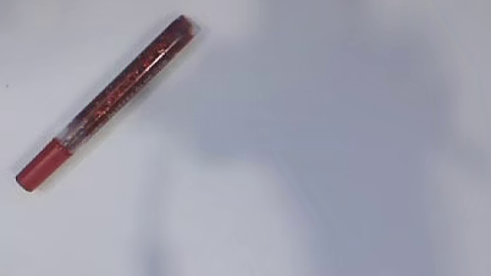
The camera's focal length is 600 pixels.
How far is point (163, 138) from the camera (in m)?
0.340
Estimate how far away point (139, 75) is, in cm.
32.9
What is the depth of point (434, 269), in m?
0.331
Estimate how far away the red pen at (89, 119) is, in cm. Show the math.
Real size ≈ 13.0 cm
Edge pixels: (21, 186), (191, 22)
Size in pixels = sqrt((191 - 21)^2 + (186 - 22)^2) = 236 px
Depth = focal length * real size / size in pixels = 600 * 13.0 / 236 = 33.1 cm
